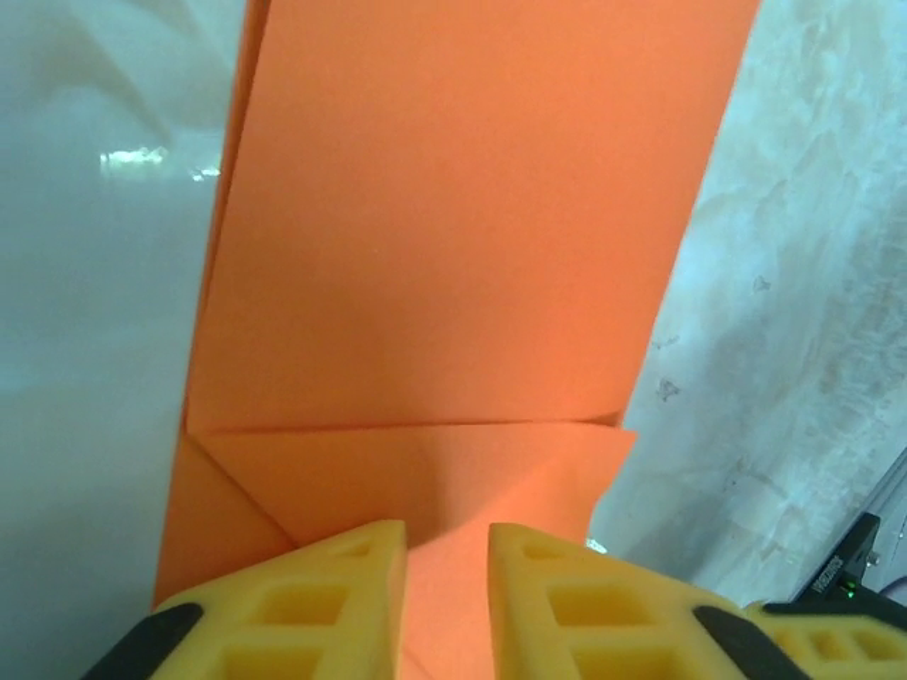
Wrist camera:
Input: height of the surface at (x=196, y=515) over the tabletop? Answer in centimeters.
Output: Its height is 0.0 cm.
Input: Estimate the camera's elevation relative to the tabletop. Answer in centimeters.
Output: It's 6.6 cm up.
